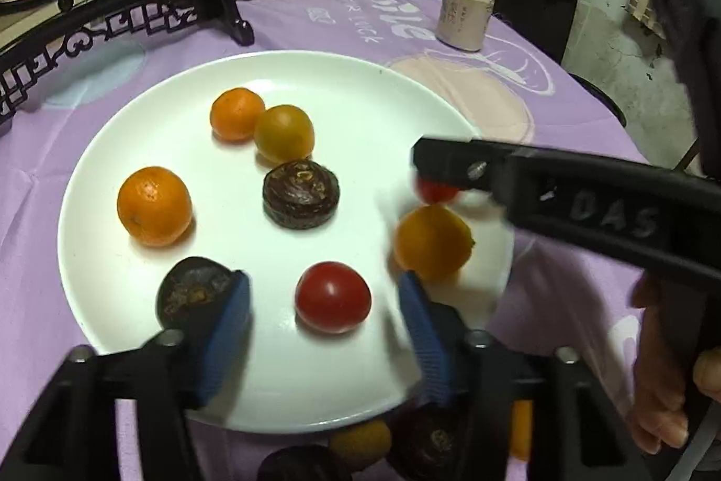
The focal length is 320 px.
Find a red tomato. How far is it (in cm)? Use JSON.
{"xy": [333, 295], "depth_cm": 12.0}
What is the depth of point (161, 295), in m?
0.118
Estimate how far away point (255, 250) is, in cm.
16.3
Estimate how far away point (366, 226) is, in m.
0.176
